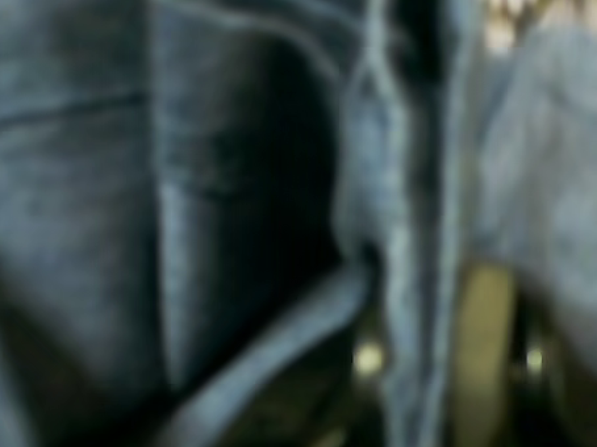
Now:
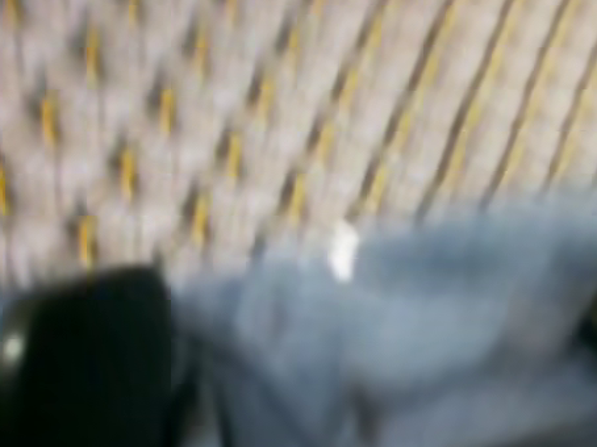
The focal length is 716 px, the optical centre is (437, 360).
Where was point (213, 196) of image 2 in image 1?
out of view
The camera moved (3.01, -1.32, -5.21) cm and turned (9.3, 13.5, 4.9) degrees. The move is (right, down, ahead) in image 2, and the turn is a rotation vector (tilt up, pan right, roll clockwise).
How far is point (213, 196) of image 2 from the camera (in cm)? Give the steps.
In image 1: out of view, so can't triangulate
Depth by eye ≈ 24.4 cm
